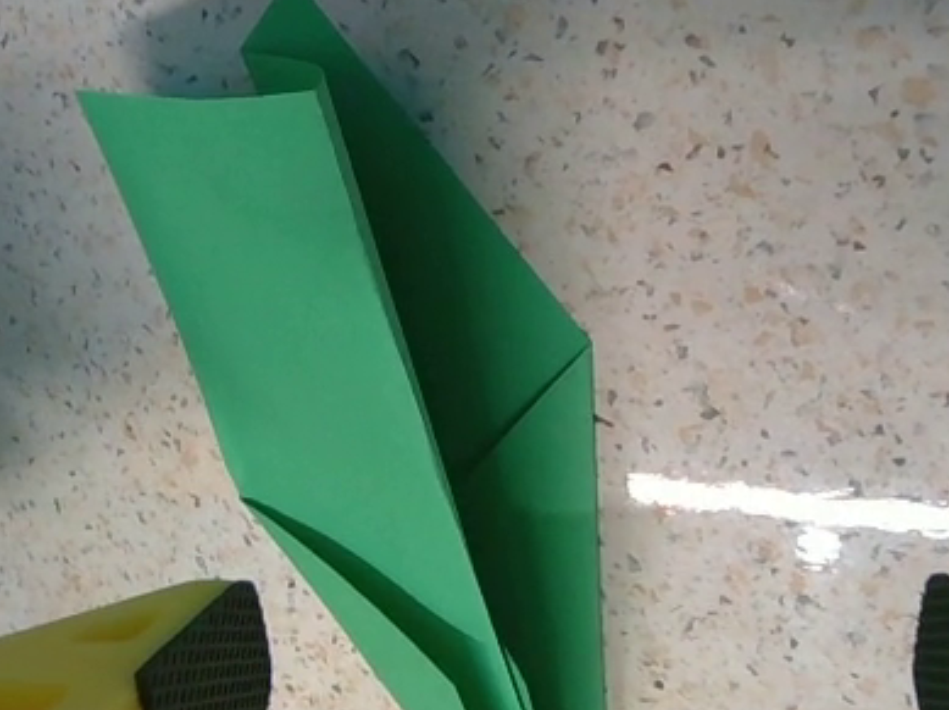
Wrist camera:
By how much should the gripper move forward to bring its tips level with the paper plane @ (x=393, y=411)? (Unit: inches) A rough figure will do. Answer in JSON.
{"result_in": 2}
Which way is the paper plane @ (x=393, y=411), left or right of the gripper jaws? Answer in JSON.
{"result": "left"}
